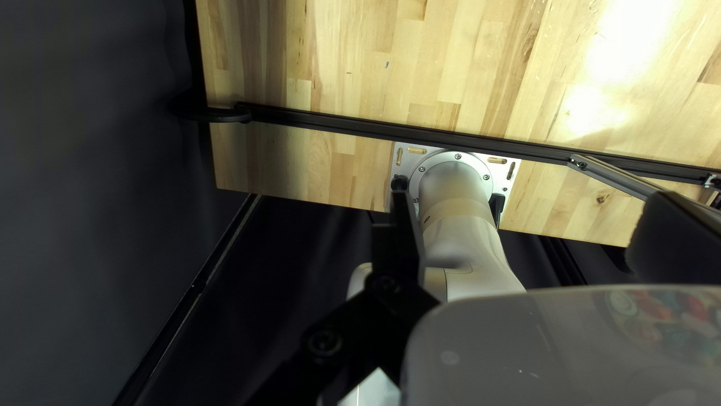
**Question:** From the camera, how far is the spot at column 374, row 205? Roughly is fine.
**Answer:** about 66 centimeters

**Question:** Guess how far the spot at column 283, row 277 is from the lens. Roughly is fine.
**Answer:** about 83 centimeters

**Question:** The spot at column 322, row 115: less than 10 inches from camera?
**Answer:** no

